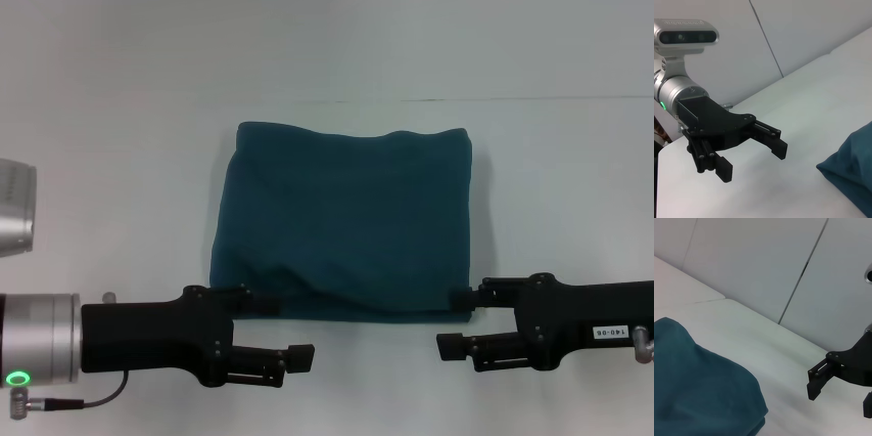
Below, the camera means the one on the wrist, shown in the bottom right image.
Does the gap between the lens and the shirt at (684, 386) exceed 20 cm? True or false?

True

Give me the range from the camera to point (692, 253). A rough figure will do. Tell me briefly.

It's roughly 93 cm from the lens.

how far apart the shirt at (684, 386) and point (692, 253)
A rough figure will do. Tell me briefly.

roughly 65 cm

Answer this for the image: point (749, 358) closer to the camera than point (697, 428)? True or false?

False

Distance of point (853, 253) from the lens? A rough figure will do. Tell me briefly.

I'd estimate 76 cm.

What depth would a depth sensor at the camera report for point (801, 228)? A rough figure will do. Tell me briefly.

79 cm.

